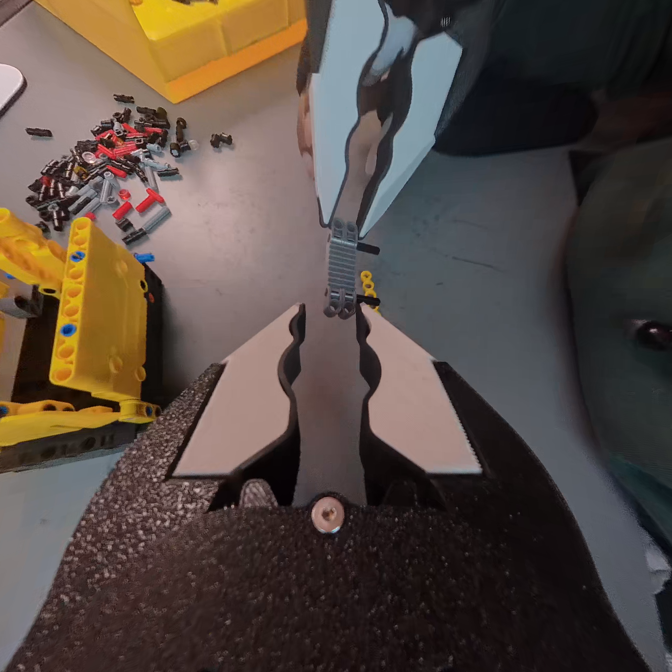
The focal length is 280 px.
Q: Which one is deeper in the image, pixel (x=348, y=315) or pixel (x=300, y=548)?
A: Pixel (x=348, y=315)
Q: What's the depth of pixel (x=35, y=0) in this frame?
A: Approximately 30.5 cm
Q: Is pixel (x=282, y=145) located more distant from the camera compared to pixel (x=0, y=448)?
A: Yes
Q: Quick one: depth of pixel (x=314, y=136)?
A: Approximately 13.8 cm
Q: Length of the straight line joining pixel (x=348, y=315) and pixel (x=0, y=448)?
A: Approximately 16.9 cm
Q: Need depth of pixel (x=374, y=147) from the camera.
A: Approximately 20.3 cm
